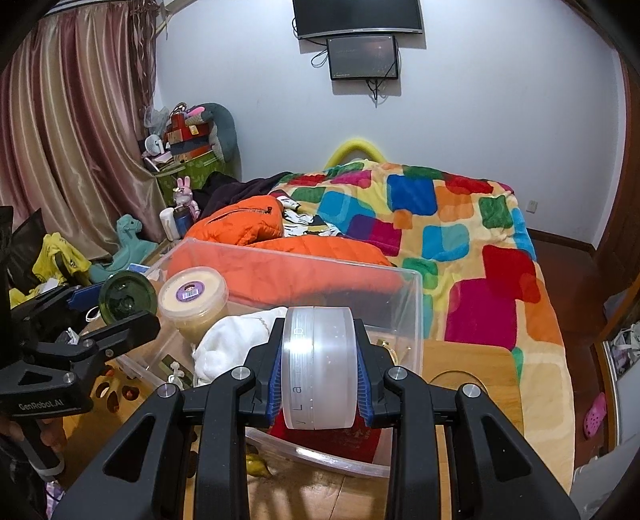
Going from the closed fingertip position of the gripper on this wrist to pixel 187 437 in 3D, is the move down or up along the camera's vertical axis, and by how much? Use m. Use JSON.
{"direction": "down", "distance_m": 0.019}

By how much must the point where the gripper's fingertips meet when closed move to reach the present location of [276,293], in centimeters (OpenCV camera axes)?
(-4.2, -0.7, 13.0)

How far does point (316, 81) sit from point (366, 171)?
951 mm

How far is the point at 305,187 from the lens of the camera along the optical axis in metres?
0.780

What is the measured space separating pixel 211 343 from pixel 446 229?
1.941 feet

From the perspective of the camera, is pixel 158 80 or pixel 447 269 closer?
pixel 447 269

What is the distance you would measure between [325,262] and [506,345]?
1.176 feet

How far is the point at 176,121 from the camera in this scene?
4.165 feet

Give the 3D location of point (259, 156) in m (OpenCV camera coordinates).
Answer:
(-0.412, -0.807, 1.675)

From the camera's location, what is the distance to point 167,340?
0.765 feet

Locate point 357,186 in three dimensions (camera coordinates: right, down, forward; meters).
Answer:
(0.129, -0.241, 0.721)

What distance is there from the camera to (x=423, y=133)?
4.085ft

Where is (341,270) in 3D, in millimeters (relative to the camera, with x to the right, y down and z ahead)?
(23, 4, 217)

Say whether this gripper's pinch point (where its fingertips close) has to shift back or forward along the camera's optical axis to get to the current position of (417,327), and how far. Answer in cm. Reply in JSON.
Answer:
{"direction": "forward", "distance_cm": 2.1}

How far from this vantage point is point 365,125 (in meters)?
1.333

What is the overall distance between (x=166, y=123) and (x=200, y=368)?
214.4 cm

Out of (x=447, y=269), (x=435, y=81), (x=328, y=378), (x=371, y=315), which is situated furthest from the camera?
(x=435, y=81)

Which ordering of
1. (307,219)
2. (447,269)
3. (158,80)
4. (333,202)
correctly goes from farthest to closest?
(158,80) → (333,202) → (307,219) → (447,269)

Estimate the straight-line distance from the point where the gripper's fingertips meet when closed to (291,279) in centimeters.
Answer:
11.7

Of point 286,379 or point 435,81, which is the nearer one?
point 286,379

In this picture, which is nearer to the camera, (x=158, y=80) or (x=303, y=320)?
(x=303, y=320)

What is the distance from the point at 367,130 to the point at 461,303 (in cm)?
131.5

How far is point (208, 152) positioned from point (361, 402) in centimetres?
181.9

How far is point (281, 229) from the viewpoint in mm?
433

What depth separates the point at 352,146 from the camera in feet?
4.680

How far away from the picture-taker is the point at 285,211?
58.6 centimetres

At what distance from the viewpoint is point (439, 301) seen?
443 mm
